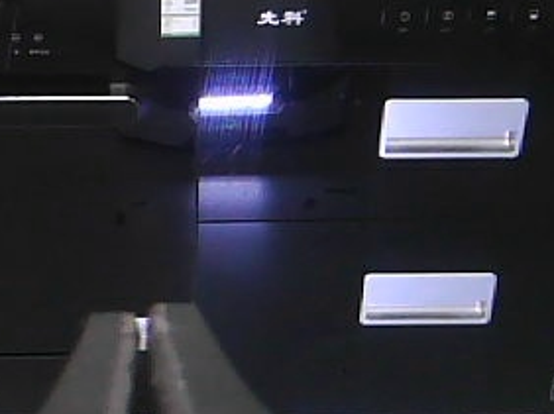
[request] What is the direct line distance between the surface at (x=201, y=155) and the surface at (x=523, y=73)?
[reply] 37.4 cm.
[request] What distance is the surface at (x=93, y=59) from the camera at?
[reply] 105.0 cm.
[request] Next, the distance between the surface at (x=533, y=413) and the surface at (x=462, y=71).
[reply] 52.4 cm.
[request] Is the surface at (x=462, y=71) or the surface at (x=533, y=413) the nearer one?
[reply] The surface at (x=462, y=71).
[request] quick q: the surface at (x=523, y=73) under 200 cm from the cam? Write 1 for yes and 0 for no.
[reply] 1
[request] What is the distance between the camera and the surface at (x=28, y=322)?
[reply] 120.6 cm.
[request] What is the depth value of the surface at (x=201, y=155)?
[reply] 112.9 cm.
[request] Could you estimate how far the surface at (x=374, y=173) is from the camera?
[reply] 117.9 cm.
